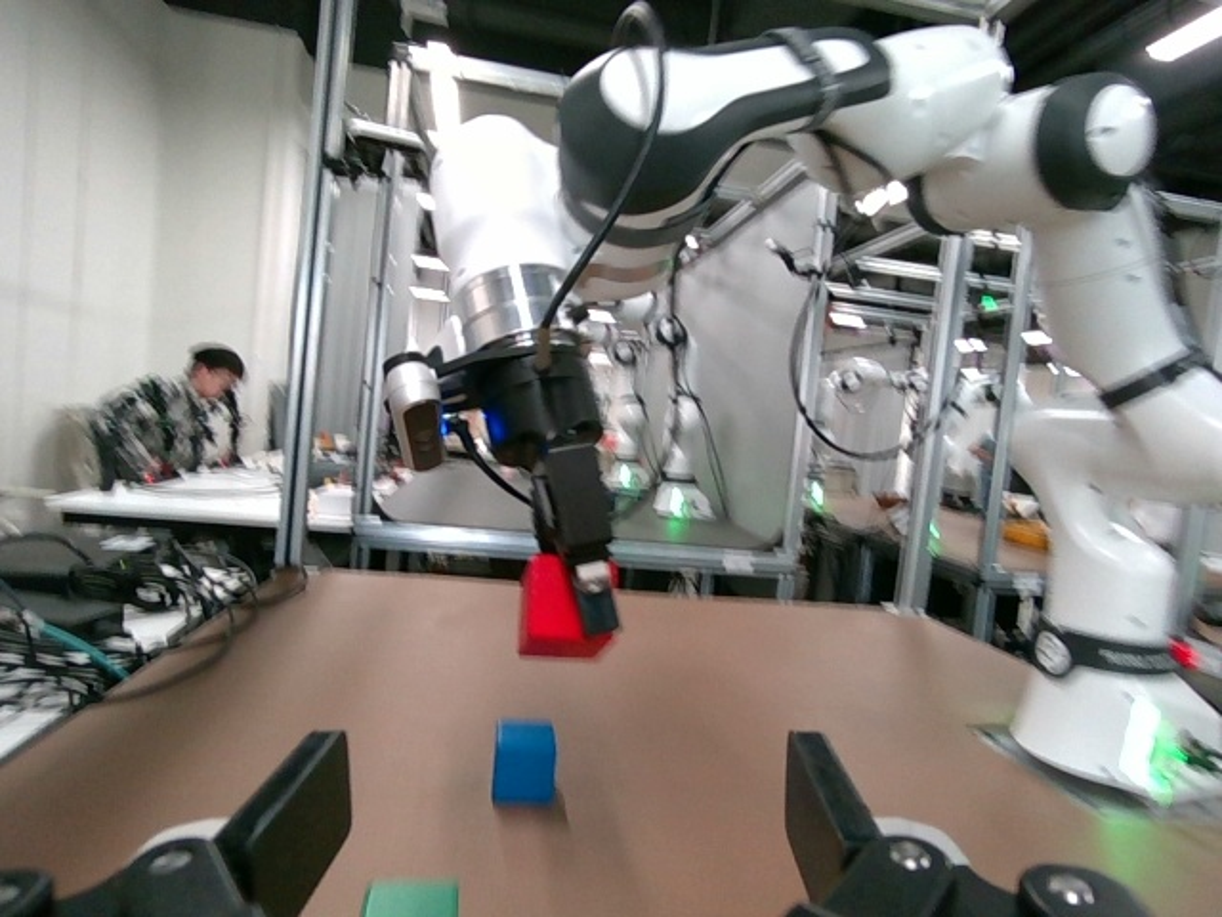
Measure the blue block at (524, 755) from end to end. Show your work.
Actual span ~ 6.7 cm
Edge pixels: (524, 721), (524, 807)
Apparent span = 807 - 721 = 86 px
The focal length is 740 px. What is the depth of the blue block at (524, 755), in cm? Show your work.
Distance = focal length * actual span / apparent span = 740 * 6.7 / 86 = 57.7 cm
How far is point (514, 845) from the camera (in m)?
0.54
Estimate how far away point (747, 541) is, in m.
2.24
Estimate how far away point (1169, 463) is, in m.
0.65
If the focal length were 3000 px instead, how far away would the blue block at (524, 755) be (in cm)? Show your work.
Distance = focal length * actual span / apparent span = 3000 * 6.7 / 86 = 233.7 cm
